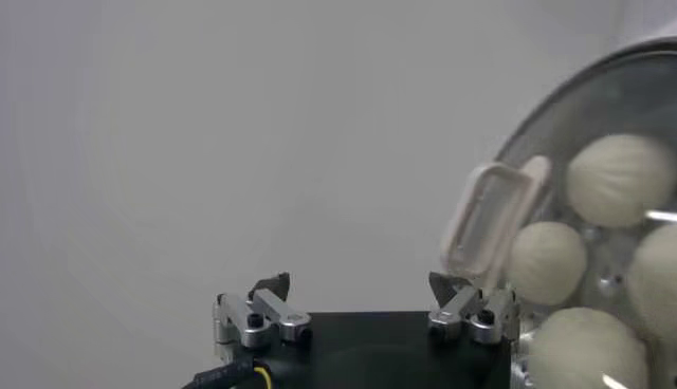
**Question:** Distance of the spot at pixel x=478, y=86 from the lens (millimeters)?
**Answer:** 624 millimeters

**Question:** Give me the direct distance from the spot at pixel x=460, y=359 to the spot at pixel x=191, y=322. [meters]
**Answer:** 0.563 meters

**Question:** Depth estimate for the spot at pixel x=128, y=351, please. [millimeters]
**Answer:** 583 millimeters

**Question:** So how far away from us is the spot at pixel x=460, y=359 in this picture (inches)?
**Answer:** 5.5 inches

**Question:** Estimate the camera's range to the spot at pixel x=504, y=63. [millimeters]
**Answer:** 629 millimeters

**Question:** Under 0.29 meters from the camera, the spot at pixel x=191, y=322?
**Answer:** no

